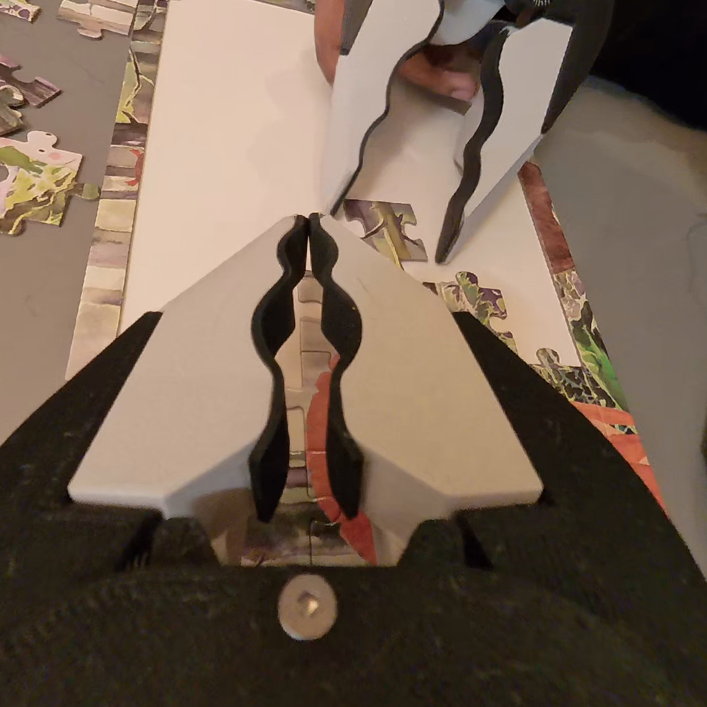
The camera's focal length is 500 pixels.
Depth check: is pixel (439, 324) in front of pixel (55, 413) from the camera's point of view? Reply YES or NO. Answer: NO
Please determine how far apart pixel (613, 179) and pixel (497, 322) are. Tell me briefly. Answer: About 146 millimetres, straight-line.
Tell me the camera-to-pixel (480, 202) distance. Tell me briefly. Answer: About 199 millimetres.
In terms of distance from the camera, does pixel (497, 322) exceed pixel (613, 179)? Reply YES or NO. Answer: NO
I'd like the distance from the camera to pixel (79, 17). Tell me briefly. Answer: It's about 198 millimetres away.
